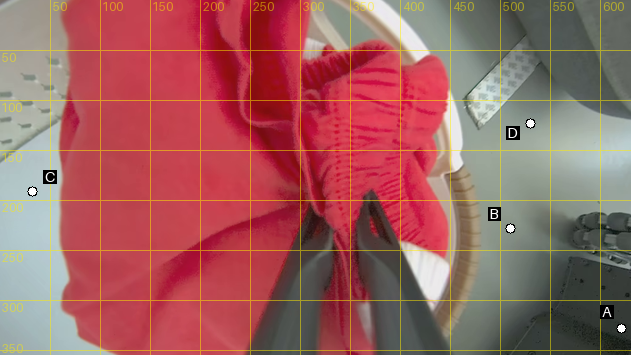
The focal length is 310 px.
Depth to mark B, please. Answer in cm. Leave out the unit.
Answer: 38.1
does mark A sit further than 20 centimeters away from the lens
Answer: Yes.
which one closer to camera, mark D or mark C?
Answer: mark C
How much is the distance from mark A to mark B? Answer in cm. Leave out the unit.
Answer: 18.4
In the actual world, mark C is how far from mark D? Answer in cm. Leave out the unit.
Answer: 49.1
